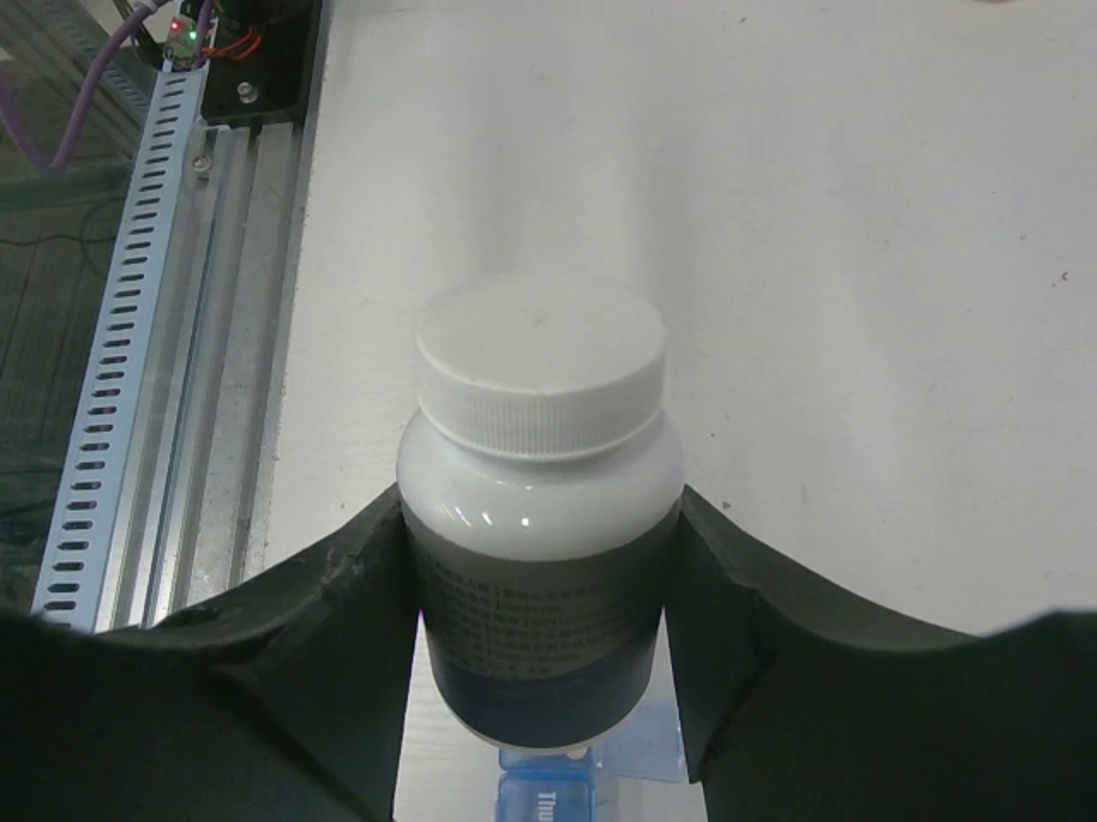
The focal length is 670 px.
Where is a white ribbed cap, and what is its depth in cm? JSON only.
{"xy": [539, 367], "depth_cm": 9.4}
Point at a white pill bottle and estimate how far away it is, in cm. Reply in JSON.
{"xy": [542, 471], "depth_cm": 9.8}
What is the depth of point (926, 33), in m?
0.388
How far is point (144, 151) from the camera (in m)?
0.441
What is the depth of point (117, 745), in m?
0.047
